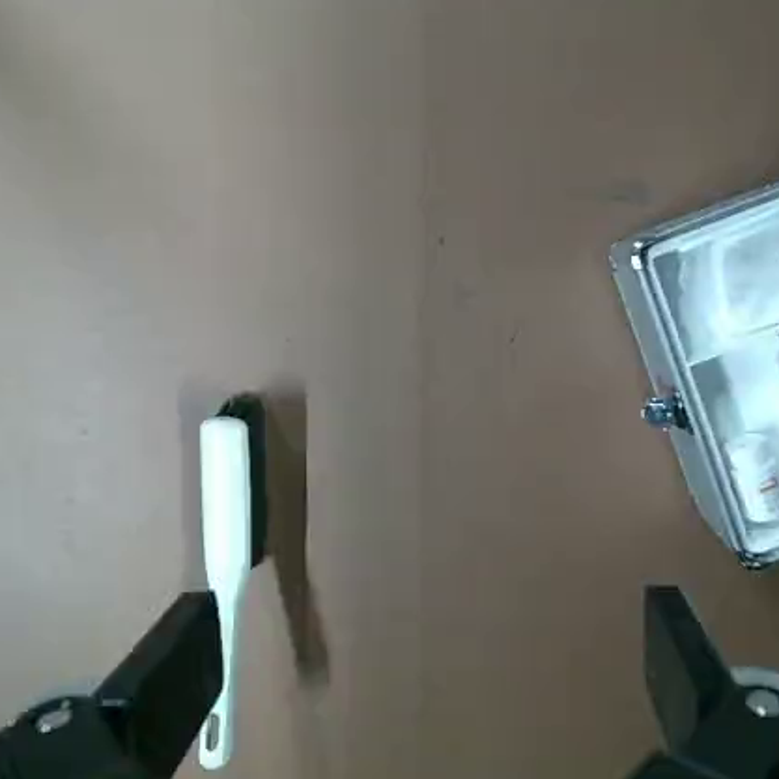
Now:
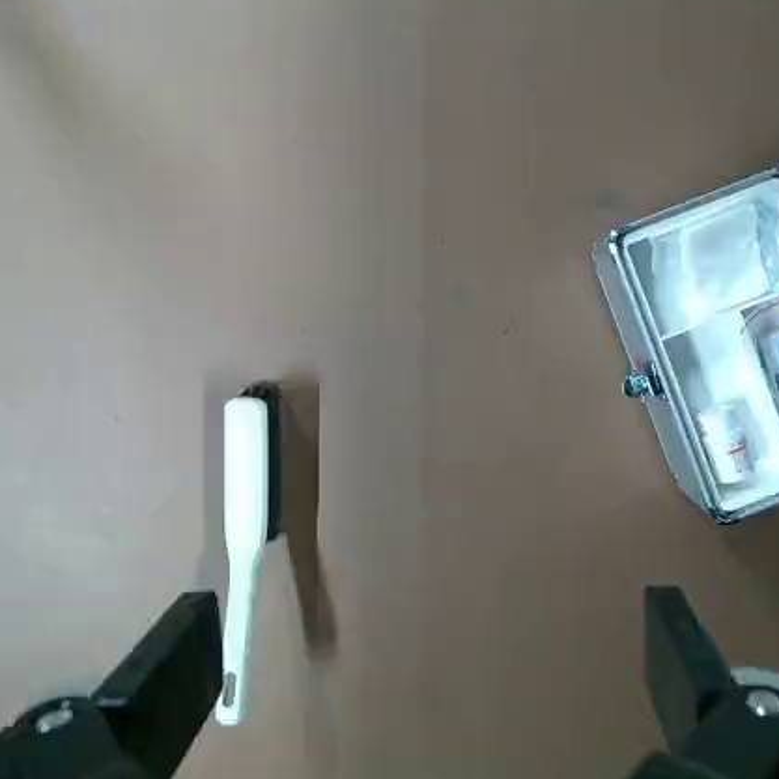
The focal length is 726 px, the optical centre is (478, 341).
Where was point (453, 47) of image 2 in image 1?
[453, 15]
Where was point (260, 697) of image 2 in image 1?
[249, 723]
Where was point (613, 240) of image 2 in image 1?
[636, 252]
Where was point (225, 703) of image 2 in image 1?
[208, 745]
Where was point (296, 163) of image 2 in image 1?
[276, 149]
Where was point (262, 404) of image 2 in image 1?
[242, 424]
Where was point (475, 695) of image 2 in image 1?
[476, 723]
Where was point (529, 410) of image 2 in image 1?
[537, 426]
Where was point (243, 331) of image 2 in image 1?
[221, 338]
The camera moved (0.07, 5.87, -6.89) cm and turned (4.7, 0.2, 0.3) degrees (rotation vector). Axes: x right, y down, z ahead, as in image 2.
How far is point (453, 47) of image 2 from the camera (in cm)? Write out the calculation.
Same point in image 1: (453, 15)
Lens distortion: small
Without the rotation = (453, 15) rotated by (-4.7, -0.2, -0.3) degrees = (450, 84)
Disparity in y = 84 − 47 = 37 px
Pixels from centre = 84 − 341 = -257 px
Depth = (focal length × move down − pixels from centre × move ahead) / disparity = (726 × 5.87 − (-257) × (-6.89)) / 37 = (4261.62 − 1770.73) / 37 = 2490.89 / 37 = 67.3 cm
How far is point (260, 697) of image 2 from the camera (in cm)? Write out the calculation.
Same point in image 1: (249, 723)
Lens distortion: small
Without the rotation = (249, 723) rotated by (-4.7, -0.2, -0.3) degrees = (237, 804)
Disparity in y = 804 − 697 = 107 px
Pixels from centre = 804 − 341 = 463 px
Depth = (focal length × move down − pixels from centre × move ahead) / disparity = (726 × 5.87 − 463 × (-6.89)) / 107 = (4261.62 − (-3190.07)) / 107 = 7451.69 / 107 = 69.6 cm
